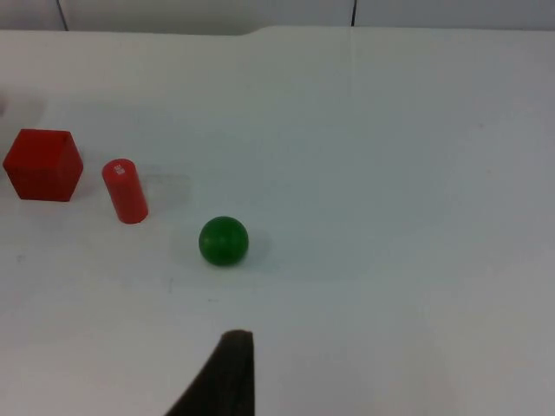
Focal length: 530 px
For the spot at pixel (349, 114) versus the ball seen at (224, 240), the deeper object is the spot at pixel (349, 114).
The distance between the lens and the spot at pixel (29, 152) is 49.3 centimeters.
Measured from the camera, the spot at pixel (228, 174) is 54.7 centimeters away.
From the viewpoint of this photo, the spot at pixel (473, 284) is 46.0 centimeters away.
In this image, the depth of the spot at pixel (297, 229) is roughly 50.0 centimeters.
